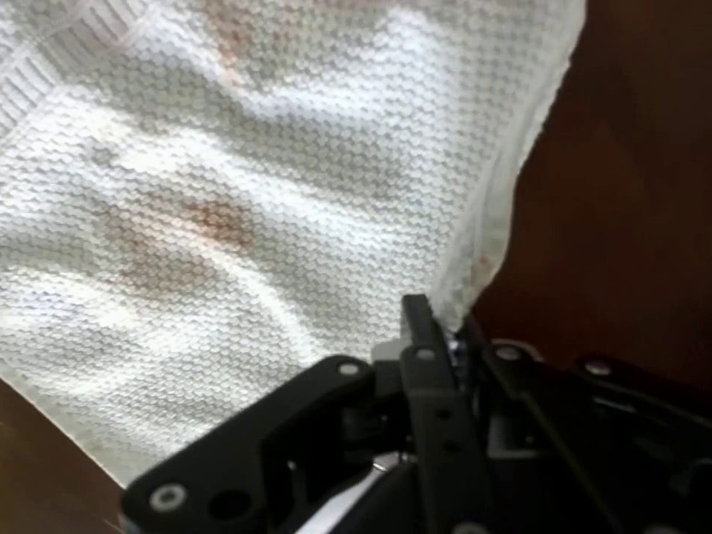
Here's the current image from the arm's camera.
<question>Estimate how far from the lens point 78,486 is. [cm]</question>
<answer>About 29.5 cm from the camera.</answer>
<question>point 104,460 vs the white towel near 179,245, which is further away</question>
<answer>It's point 104,460.</answer>
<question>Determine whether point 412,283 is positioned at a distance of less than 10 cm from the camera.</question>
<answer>no</answer>
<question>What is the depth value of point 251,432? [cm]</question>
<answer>Depth: 9.8 cm.</answer>
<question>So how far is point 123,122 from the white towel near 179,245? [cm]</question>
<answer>approx 5.3 cm</answer>
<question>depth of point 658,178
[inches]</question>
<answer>It's about 8.2 in away.</answer>
